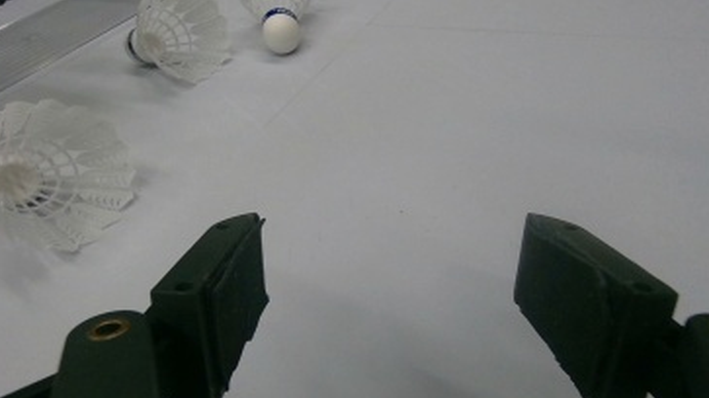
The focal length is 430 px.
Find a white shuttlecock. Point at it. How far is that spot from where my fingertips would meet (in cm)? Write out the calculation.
Where the fingertips would meet: pixel (390, 256), depth ≈ 11.2 cm
White shuttlecock: pixel (51, 170), depth ≈ 18.1 cm
Ahead = object depth - fingertip depth = 18.1 - 11.2 = 6.9 cm
Right of the fingertips ≈ -13.9 cm
Down from the fingertips ≈ -3.3 cm
Total distance = sqrt(ahead^2 + right^2 + down^2) = sqrt(6.9^2 + (-13.9)^2 + (-3.3)^2) = 15.9 cm
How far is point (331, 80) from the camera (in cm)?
26.1
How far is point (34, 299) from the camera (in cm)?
17.2
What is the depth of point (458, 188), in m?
0.181
